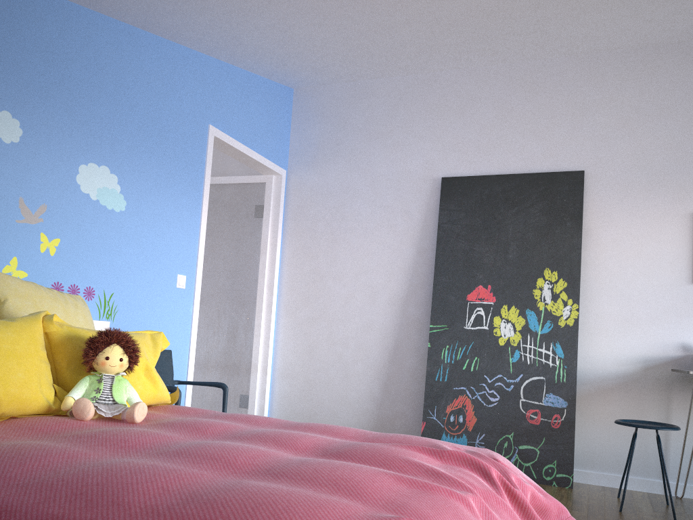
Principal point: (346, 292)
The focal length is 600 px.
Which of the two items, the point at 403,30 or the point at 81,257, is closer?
the point at 81,257

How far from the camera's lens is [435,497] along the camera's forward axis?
1407 mm

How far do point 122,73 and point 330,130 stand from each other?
6.22 feet

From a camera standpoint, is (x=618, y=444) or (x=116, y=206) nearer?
(x=116, y=206)

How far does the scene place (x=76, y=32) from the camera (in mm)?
2894

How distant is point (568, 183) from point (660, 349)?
120 centimetres

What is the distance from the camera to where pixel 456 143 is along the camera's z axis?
14.2 feet

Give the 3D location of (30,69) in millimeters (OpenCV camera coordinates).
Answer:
(-1408, -996, 2672)

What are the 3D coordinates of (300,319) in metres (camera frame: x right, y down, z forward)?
(-0.36, 0.20, 4.67)

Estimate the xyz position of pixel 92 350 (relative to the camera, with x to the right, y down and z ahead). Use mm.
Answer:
(-876, 198, 2065)

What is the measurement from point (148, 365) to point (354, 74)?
2.96 metres

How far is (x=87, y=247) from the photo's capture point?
2995 mm

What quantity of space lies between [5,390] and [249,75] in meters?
3.12

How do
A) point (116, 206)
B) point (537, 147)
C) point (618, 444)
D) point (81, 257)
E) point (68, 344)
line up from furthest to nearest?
1. point (537, 147)
2. point (618, 444)
3. point (116, 206)
4. point (81, 257)
5. point (68, 344)

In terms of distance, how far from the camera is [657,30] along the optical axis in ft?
11.7

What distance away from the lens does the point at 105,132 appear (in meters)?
3.08

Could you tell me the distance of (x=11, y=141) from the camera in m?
2.60

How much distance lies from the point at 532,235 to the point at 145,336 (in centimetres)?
260

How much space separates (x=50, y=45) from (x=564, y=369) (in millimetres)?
3320

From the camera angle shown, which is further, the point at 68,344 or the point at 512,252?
the point at 512,252

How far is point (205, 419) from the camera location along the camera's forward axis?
2142 millimetres

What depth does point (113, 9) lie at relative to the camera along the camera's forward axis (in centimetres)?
298

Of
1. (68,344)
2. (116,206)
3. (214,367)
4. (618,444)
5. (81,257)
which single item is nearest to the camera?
(68,344)
